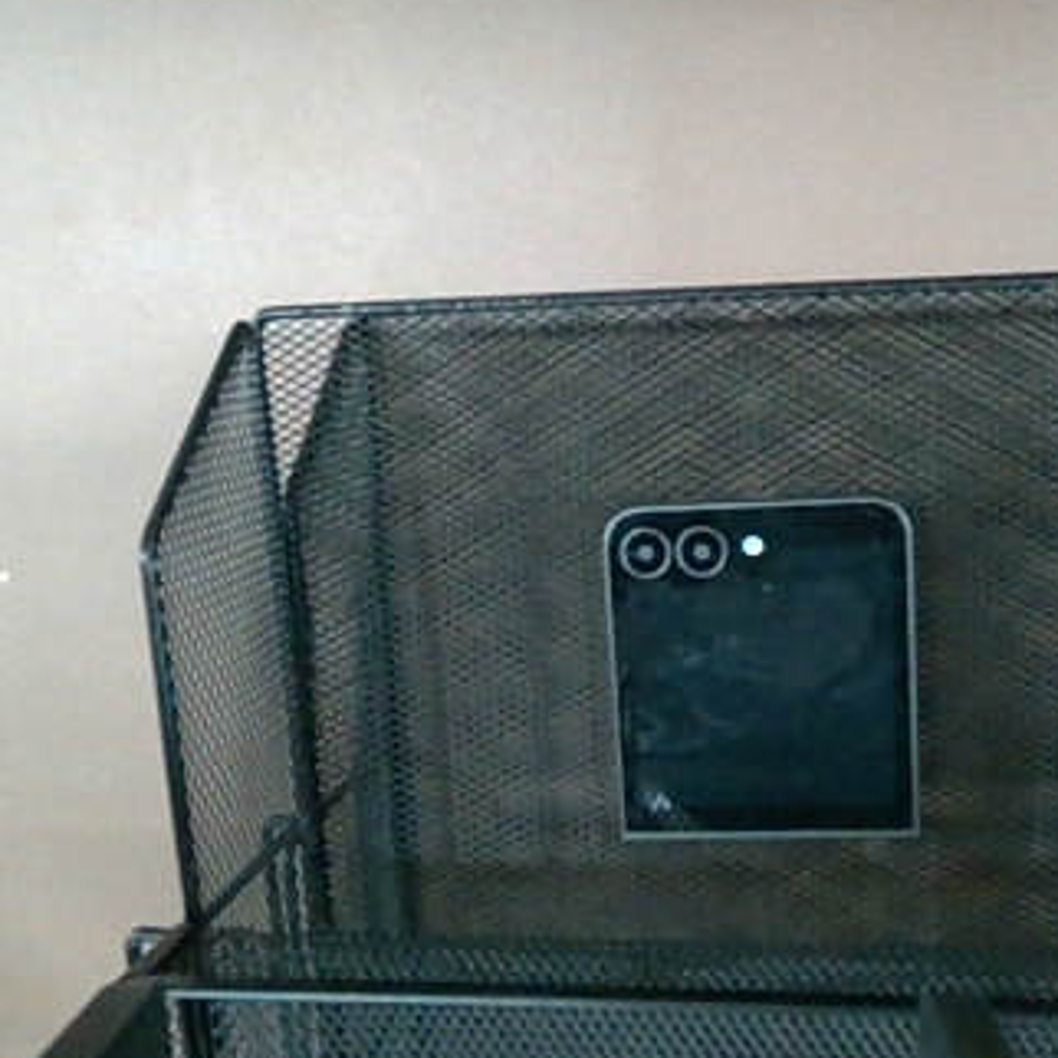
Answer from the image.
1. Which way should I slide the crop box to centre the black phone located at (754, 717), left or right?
Right
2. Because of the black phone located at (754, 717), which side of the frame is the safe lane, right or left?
Left
